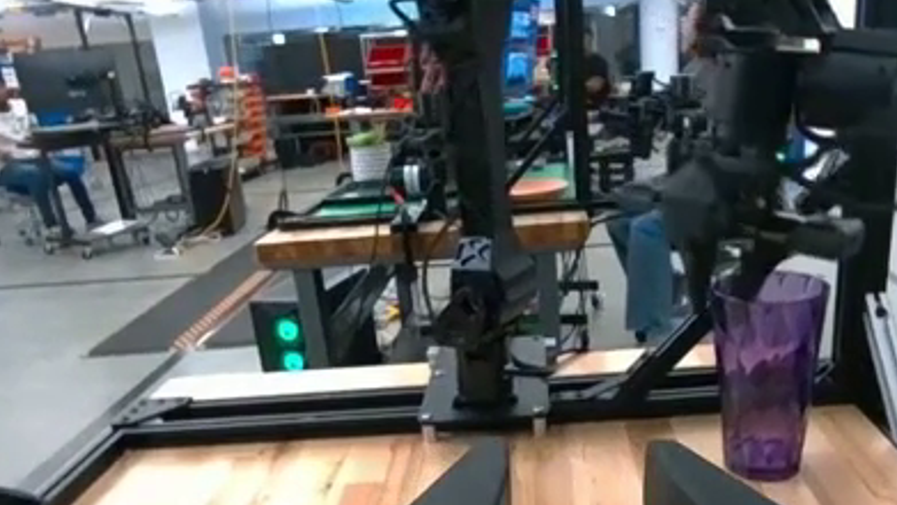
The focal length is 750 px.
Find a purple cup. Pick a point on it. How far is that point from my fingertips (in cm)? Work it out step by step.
Where the fingertips would meet: pixel (597, 478), depth: about 11.0 cm
Purple cup: pixel (771, 377), depth: about 59.2 cm
Forward = object depth - fingertip depth = 59.2 - 11.0 = 48.2 cm
Right of the fingertips: about 18.4 cm
Down from the fingertips: about 0.4 cm
Total distance = sqrt(forward^2 + right^2 + down^2) = sqrt(48.2^2 + 18.4^2 + 0.4^2) = 51.6 cm
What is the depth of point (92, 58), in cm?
487.6
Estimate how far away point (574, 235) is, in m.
1.494
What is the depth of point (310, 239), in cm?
166.2
